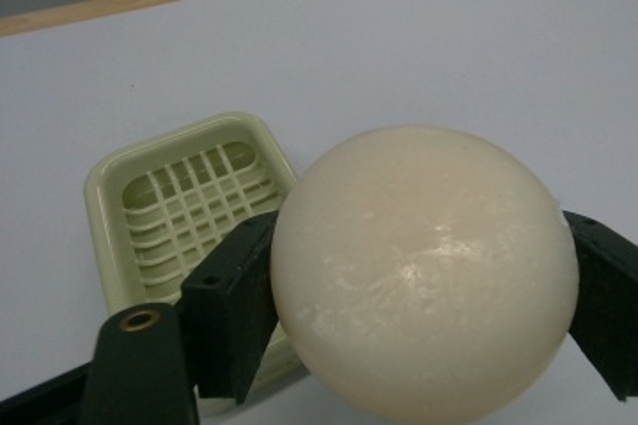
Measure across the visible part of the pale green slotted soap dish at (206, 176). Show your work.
Physical span ≈ 8.5 cm
Opposite edges: (94, 244), (293, 173)
Span in the image = sqrt((293 - 94)^2 + (244 - 173)^2) = 211 px
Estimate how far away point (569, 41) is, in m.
0.28
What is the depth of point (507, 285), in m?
0.07
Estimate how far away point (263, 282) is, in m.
0.08
